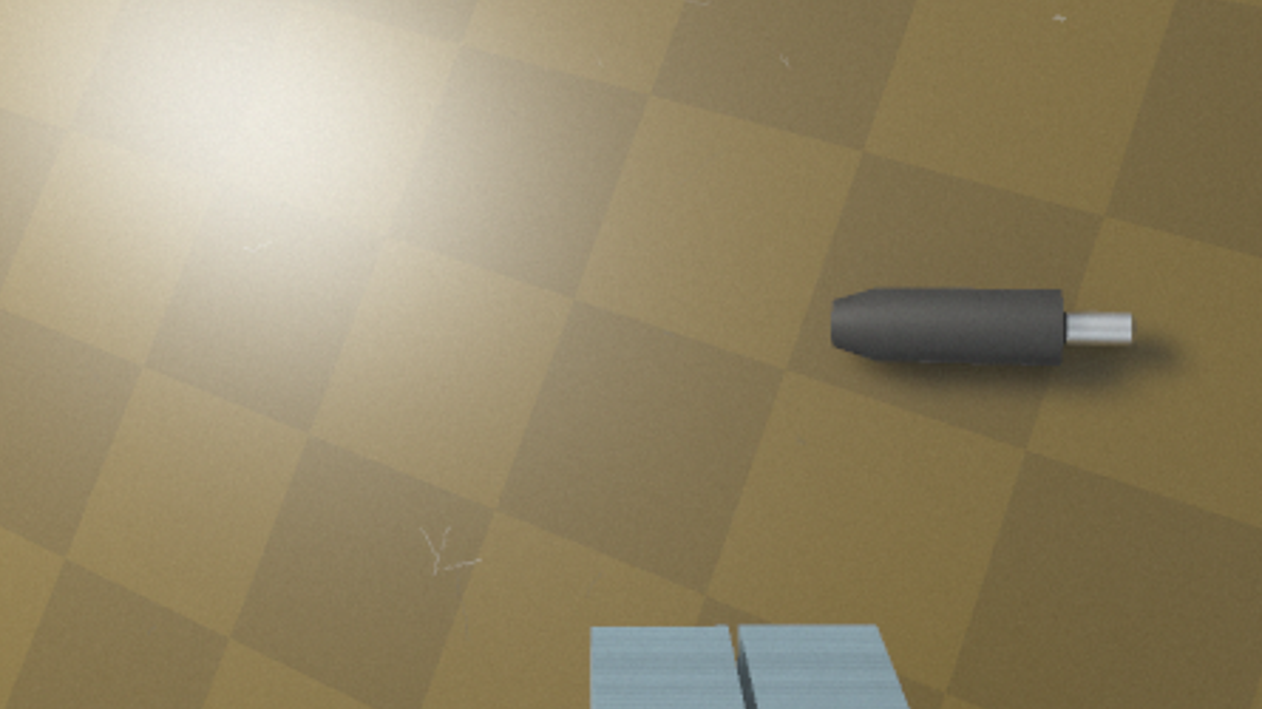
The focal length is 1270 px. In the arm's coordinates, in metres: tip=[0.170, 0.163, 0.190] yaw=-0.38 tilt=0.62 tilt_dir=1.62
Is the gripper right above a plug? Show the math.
Plug: pixel (971, 327)
Spot straight below the gripper: (843, 621)
Offset right in the image ≈ 0.023 m
Offset up in the image ≈ 0.046 m
Image right, in the arm's axes = (cos(yaw), sin(yaw)) = (cos(-0.38), sin(-0.38)) = (0.929, -0.371)
Image up, in the arm's axes = (-sin(yaw), cos(yaw)) = (0.371, 0.929)
Move = offset right × image right + offset up × image up = 0.023 × (0.929, -0.371) + 0.046 × (0.371, 0.929) = (0.038, 0.034) m
Target = tip + move = (0.170, 0.163) + (0.038, 0.034) = (0.208, 0.197) m
Length of the move = √(0.038² + 0.034²) = 0.051 m
Lined up (within 0.02 m)? 0.051 ≥ 0.02, so no
